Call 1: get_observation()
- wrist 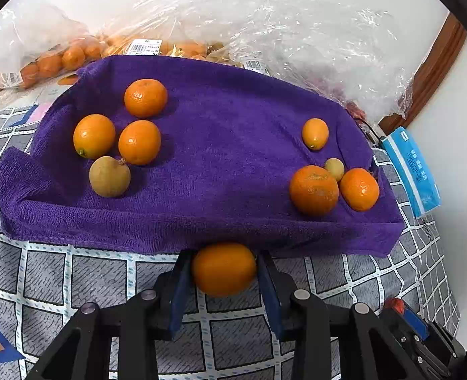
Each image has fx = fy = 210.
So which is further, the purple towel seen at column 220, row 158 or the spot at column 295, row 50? the spot at column 295, row 50
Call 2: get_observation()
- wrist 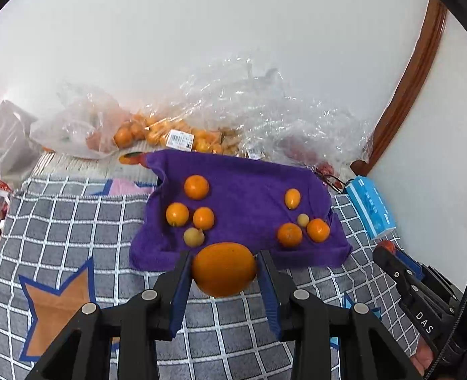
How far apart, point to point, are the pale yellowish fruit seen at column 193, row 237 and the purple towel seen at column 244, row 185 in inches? 6.6 inches
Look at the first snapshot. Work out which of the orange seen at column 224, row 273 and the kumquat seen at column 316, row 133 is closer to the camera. the orange
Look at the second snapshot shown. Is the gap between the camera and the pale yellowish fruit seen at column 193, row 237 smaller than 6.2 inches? no
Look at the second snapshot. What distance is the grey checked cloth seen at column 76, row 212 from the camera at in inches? 9.9 inches
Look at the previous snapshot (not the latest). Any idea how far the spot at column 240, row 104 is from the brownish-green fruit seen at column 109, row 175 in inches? 6.9 inches
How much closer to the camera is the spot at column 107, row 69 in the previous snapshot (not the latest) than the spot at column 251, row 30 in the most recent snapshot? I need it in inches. 7.2 inches
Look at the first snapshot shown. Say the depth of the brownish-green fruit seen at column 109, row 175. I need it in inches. 4.3 inches
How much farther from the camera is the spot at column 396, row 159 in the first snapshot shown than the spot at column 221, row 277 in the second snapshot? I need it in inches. 7.2 inches
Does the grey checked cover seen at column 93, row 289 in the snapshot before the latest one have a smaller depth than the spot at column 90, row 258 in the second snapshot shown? yes
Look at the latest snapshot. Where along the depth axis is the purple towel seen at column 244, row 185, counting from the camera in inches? 15.7 inches
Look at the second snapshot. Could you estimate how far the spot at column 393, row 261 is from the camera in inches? 5.7 inches
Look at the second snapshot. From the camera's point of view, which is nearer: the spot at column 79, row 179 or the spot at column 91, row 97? the spot at column 91, row 97
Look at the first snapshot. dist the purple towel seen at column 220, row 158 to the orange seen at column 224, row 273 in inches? 3.9 inches
